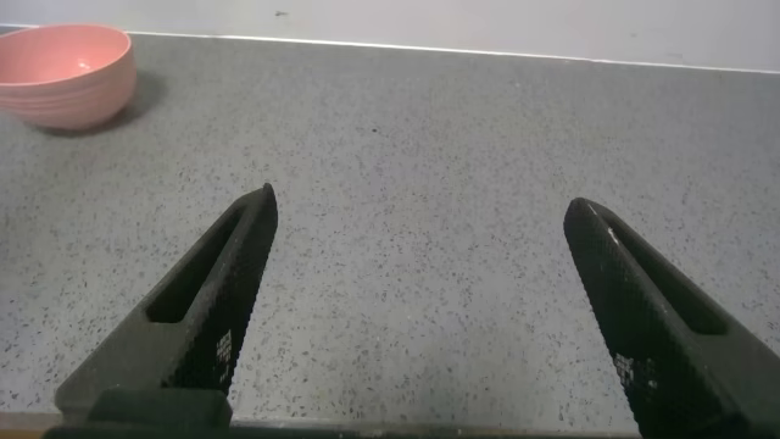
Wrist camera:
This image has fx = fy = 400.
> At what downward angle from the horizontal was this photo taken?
46 degrees
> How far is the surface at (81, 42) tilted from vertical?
27 degrees
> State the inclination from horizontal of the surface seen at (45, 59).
65 degrees
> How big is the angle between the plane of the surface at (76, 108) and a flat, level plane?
73 degrees
